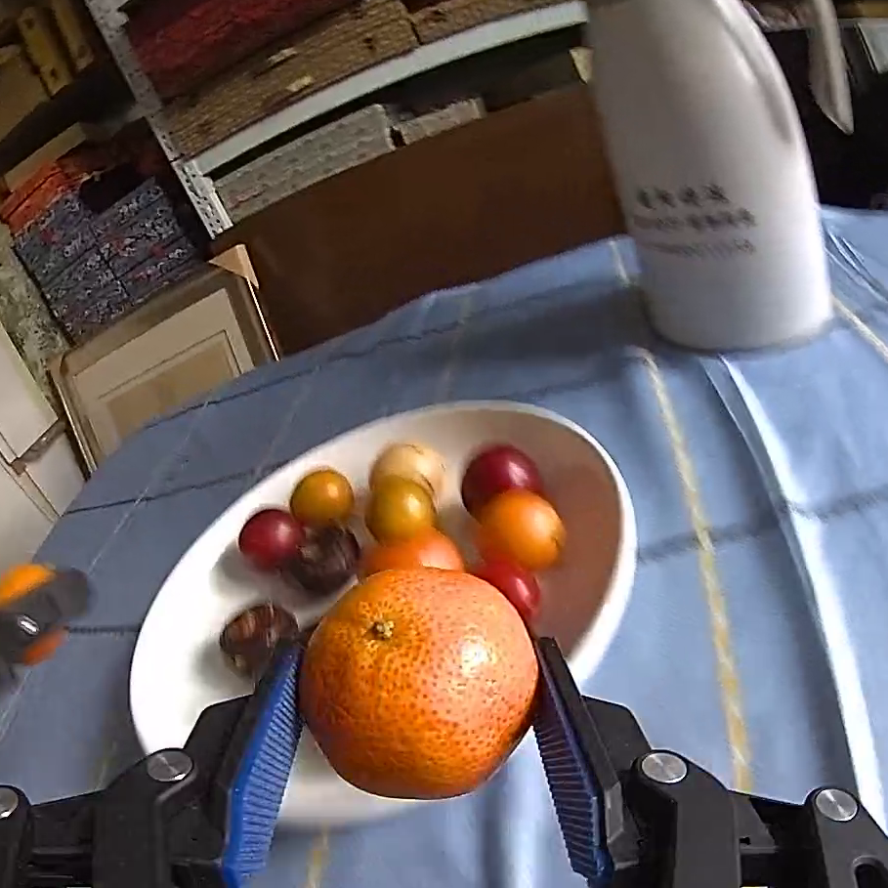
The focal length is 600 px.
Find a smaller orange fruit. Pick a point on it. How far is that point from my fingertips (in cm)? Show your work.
Where the fingertips would meet: at (424, 666), depth ≈ 12.9 cm
Smaller orange fruit: at (521, 528), depth ≈ 24.7 cm
Forward = object depth - fingertip depth = 24.7 - 12.9 = 11.8 cm
Right of the fingertips ≈ 4.1 cm
Down from the fingertips ≈ -2.5 cm
Total distance = √(forward² + right² + down²) = √(11.8² + 4.1² + (-2.5)²) = 12.7 cm
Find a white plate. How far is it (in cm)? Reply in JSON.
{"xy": [184, 674], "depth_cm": 28.8}
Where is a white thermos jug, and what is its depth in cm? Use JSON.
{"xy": [699, 119], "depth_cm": 26.2}
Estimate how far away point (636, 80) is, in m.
0.272
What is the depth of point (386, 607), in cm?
10.8
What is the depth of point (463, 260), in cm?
110.9
